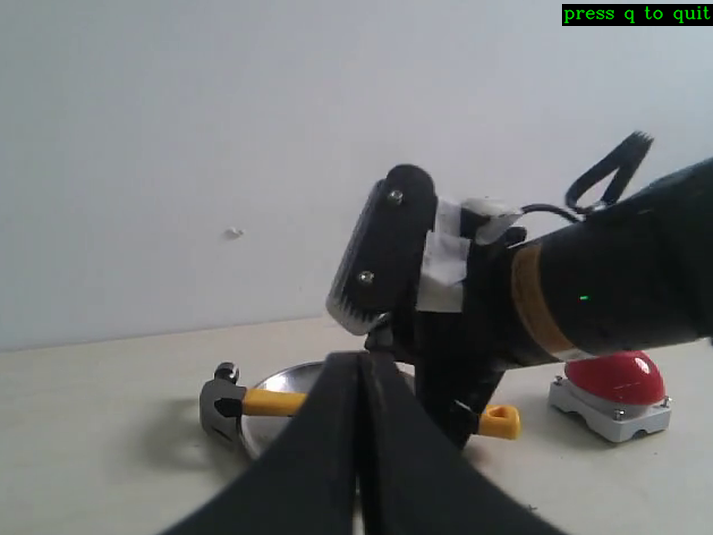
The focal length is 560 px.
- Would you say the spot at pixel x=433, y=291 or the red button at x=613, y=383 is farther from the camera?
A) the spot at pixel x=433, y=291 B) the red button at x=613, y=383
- B) the red button at x=613, y=383
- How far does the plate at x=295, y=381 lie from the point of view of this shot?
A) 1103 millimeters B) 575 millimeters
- B) 575 millimeters
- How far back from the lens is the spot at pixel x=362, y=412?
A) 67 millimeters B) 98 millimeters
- B) 98 millimeters
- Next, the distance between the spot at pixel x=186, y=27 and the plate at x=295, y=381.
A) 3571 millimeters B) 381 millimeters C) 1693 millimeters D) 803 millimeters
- B) 381 millimeters
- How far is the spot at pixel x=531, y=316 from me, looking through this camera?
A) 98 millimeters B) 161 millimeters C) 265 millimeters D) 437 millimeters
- C) 265 millimeters
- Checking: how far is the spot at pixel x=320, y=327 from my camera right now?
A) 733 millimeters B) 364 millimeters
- A) 733 millimeters
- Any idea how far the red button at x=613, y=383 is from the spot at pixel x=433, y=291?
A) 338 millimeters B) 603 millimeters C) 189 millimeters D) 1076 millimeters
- A) 338 millimeters
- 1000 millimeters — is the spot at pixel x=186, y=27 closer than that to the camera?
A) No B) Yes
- B) Yes
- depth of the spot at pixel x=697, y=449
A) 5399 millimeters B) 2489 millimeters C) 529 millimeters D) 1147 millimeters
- C) 529 millimeters
